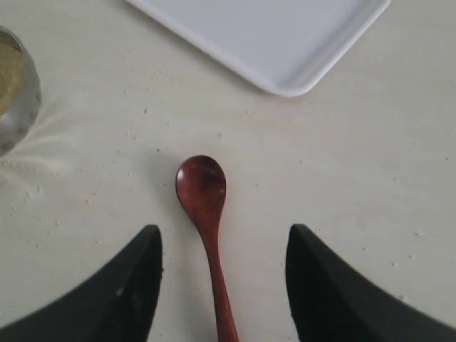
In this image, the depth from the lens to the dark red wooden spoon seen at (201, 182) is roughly 28 cm.
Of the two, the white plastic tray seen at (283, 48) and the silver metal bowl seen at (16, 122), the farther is the white plastic tray.
